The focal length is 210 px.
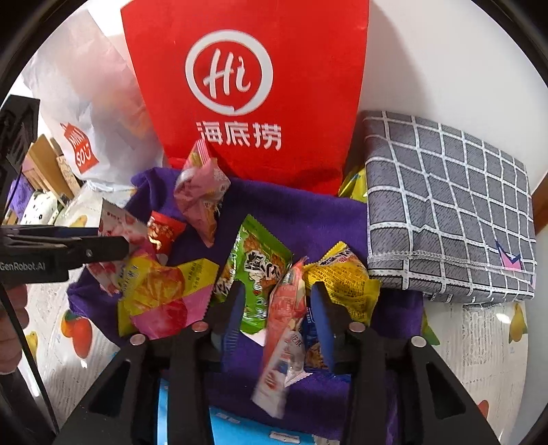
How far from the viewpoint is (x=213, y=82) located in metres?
0.14

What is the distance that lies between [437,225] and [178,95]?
0.28 meters

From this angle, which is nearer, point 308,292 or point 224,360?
point 224,360

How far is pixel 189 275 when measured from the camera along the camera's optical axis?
0.17m

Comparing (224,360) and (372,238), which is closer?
(224,360)

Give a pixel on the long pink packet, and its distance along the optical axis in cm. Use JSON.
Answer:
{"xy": [281, 327], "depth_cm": 13.1}

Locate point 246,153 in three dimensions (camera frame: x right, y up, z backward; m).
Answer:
(-0.034, 0.084, -0.208)

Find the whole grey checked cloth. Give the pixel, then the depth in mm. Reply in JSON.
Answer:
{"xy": [445, 205], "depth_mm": 174}

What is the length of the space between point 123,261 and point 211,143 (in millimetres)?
149

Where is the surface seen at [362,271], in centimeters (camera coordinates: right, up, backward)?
(5.9, -2.7, -13.9)

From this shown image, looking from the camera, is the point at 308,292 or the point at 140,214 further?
the point at 140,214

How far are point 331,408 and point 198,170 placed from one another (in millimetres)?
245

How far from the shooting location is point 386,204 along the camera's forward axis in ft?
0.57

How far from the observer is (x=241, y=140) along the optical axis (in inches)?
7.71

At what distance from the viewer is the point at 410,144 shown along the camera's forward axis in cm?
20.7

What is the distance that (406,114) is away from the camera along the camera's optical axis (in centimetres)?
21.6

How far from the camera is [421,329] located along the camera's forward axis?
13.6cm

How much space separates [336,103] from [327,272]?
5.35 inches

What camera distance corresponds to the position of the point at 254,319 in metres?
0.14

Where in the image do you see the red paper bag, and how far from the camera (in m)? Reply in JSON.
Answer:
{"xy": [247, 86], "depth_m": 0.144}
